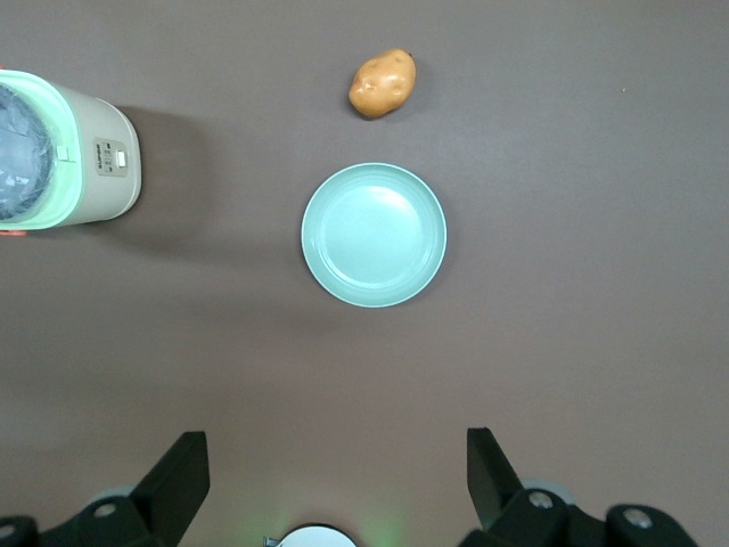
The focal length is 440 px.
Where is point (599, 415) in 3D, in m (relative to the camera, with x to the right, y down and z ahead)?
(0.353, 0.216, 0.667)

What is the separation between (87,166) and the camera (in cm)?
47.2

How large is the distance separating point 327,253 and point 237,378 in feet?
0.790

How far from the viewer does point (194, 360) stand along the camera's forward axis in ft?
2.177

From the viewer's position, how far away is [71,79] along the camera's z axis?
0.591 metres

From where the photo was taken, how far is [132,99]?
0.595m

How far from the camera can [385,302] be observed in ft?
2.031

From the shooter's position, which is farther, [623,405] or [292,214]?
[623,405]

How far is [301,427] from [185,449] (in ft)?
1.940

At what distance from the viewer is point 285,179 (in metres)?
0.611

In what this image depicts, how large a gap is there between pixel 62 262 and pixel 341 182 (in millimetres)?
430

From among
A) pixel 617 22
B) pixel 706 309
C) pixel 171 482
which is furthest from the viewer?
pixel 706 309

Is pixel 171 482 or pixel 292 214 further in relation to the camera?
pixel 292 214

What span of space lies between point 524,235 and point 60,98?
1.886 feet

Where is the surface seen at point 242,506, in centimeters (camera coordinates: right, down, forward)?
(-20.8, 37.8, 70.9)

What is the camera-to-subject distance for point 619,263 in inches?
24.55

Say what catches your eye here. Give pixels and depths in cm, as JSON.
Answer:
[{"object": "small button panel", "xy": [112, 157], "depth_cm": 51.8}, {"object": "pale green plate", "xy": [374, 235], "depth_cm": 61.4}, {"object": "potato", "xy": [383, 82], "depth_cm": 53.4}]

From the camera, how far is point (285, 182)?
2.008ft
